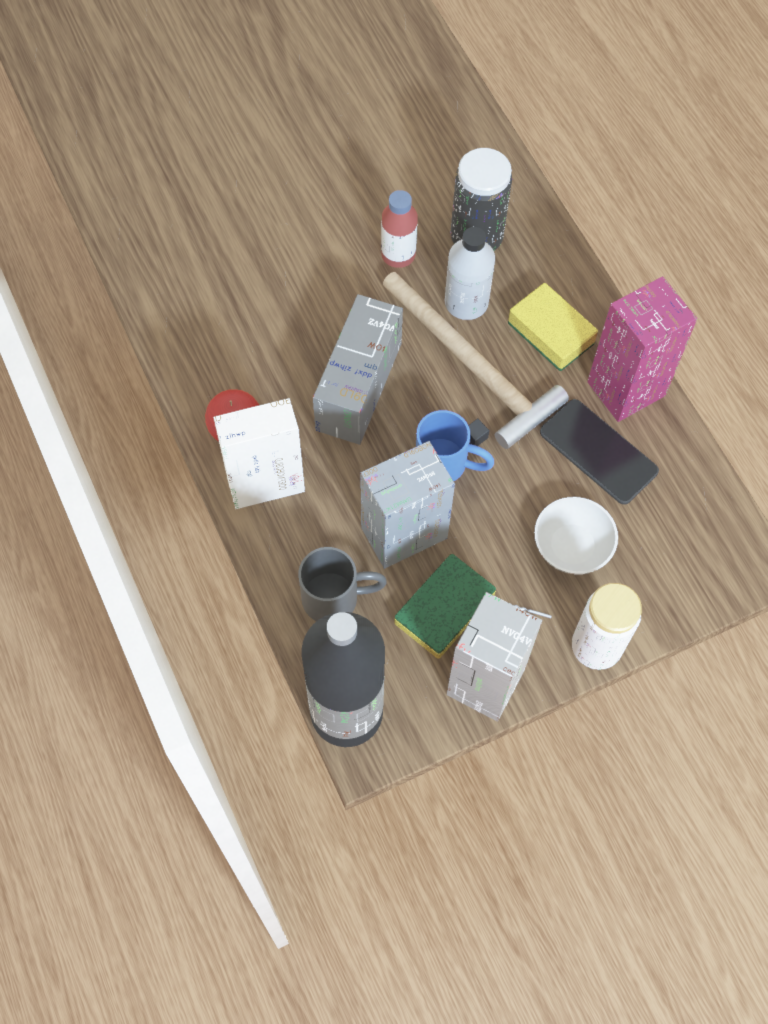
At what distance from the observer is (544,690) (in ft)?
5.311

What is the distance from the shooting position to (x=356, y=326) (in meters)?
1.723

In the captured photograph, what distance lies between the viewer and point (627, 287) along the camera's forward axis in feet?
9.395

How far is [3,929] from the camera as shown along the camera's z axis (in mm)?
2307

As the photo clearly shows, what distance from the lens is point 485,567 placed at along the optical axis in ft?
5.526

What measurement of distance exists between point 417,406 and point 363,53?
61.8 centimetres

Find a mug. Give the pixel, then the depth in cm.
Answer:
[451, 441], 175.3 cm

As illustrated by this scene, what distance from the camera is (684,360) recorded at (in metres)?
2.790

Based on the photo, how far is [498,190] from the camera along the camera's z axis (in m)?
1.752

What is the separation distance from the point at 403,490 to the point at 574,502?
0.265m

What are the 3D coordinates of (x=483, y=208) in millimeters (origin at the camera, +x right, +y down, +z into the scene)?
(133, -406, 1774)

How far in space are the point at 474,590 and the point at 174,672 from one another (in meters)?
1.016

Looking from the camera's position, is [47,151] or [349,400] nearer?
[349,400]

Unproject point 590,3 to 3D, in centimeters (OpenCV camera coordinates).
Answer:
(49.8, -122.5, 319.6)

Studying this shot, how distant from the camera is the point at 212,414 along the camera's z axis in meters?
1.703

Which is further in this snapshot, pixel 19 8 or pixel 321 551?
pixel 19 8

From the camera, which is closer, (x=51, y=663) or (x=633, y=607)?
(x=633, y=607)

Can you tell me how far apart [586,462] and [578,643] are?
0.265m
